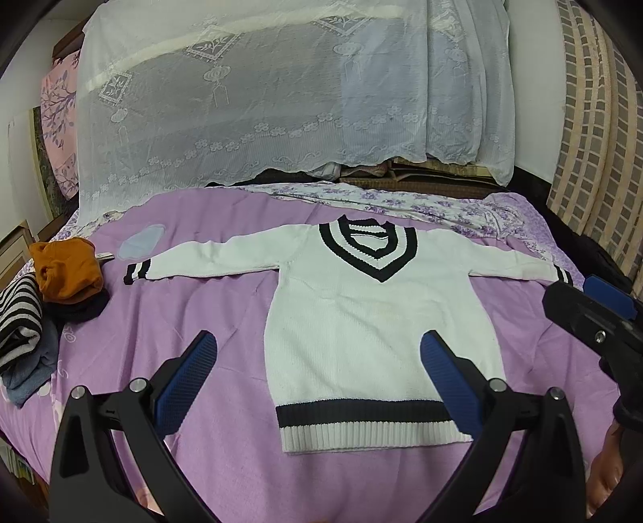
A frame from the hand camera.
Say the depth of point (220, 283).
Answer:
16.1 inches
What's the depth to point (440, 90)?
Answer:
24.3 inches
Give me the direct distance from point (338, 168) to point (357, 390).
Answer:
29.7 inches
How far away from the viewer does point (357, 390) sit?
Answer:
9.8 inches
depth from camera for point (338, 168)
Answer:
32.8 inches
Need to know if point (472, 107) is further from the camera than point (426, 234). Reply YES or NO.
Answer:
YES
